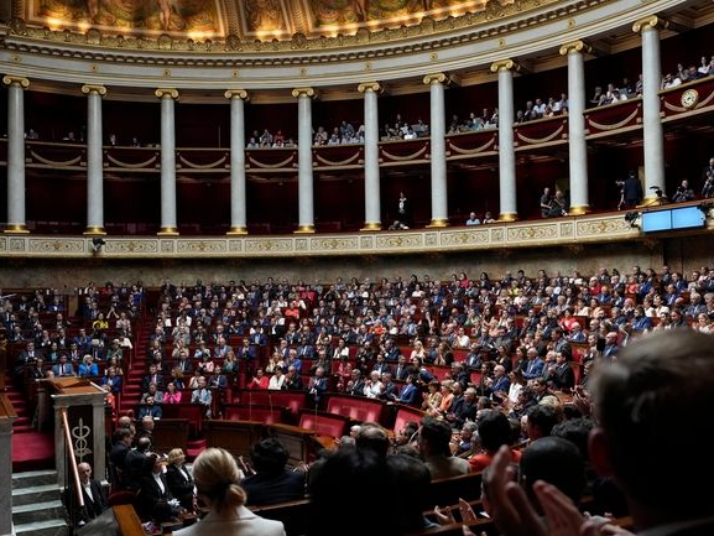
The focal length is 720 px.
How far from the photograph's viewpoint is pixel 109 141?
30.6 metres

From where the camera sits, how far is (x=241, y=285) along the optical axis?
2565cm

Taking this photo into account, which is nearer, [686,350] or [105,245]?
[686,350]

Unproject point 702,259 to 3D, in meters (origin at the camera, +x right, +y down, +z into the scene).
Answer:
(9.42, -0.24, 19.24)

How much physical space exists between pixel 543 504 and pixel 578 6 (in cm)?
2368

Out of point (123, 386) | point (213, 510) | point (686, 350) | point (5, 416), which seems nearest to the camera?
point (686, 350)

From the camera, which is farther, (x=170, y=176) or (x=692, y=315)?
(x=170, y=176)

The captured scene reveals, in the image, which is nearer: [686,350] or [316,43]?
[686,350]

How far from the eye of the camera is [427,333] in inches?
725

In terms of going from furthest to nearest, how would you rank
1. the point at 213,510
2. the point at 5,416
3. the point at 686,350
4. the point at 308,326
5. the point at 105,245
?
the point at 105,245, the point at 308,326, the point at 5,416, the point at 213,510, the point at 686,350

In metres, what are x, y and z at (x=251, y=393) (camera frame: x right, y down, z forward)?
(-2.37, 2.83, 16.57)

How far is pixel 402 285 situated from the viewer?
23.4m

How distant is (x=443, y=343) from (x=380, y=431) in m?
11.5

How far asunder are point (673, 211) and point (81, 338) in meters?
15.8

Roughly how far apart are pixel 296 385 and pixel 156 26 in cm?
1889

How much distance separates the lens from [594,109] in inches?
884

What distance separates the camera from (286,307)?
22.9m

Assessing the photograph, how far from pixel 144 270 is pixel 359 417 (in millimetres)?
16094

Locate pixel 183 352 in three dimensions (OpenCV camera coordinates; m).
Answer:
(-4.37, 2.13, 18.61)

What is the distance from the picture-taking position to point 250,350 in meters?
19.5

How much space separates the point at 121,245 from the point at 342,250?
8159 mm

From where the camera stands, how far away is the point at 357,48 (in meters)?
27.5

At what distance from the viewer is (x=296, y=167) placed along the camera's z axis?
95.1 feet
